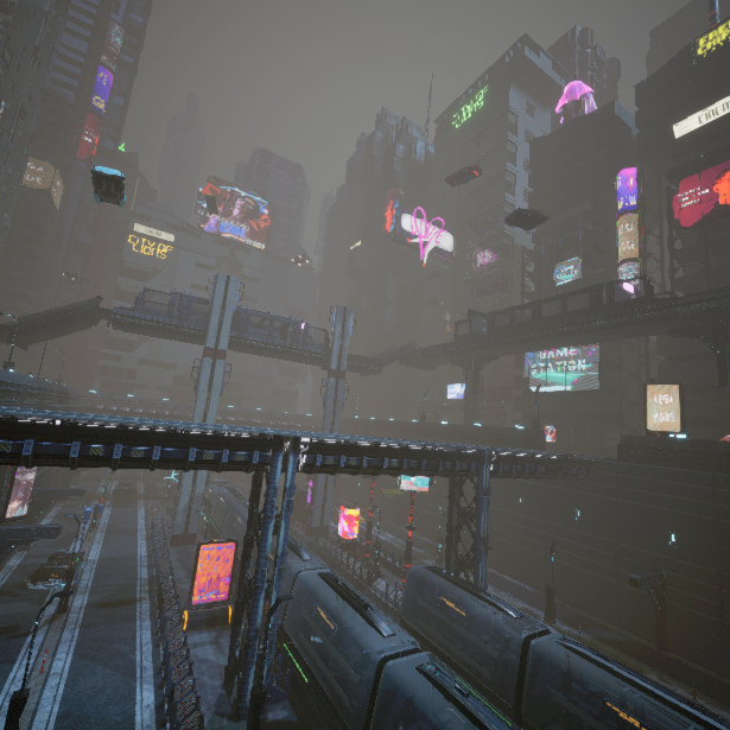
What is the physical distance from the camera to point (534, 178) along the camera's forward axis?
54.7 meters

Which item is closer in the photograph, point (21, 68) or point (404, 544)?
point (404, 544)

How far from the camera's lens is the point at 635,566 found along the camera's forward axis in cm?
2755

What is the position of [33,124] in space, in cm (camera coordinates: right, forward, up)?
(-4997, 5760, 3644)

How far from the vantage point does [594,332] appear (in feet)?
113

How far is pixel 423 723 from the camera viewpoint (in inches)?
506

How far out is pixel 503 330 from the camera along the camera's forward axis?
4235cm

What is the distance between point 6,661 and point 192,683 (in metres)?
9.98

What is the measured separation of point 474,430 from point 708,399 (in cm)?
2125

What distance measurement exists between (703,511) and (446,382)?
46355mm

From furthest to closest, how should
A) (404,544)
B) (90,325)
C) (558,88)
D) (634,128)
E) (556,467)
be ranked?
(558,88) > (634,128) > (404,544) > (90,325) > (556,467)

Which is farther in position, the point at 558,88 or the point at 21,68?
the point at 558,88

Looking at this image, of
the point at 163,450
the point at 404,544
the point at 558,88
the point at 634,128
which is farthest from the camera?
the point at 558,88

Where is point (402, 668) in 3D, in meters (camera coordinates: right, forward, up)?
(1.34, 13.44, -10.67)

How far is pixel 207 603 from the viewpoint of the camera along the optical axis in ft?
76.2

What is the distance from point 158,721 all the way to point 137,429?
12.2 m

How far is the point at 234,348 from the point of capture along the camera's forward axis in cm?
4397

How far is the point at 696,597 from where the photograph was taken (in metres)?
24.4

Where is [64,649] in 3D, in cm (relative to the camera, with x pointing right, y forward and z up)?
(-1547, 1989, -1466)

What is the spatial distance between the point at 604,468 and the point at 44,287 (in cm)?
10174

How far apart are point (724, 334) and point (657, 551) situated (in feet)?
55.0

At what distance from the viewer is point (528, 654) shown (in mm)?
15608
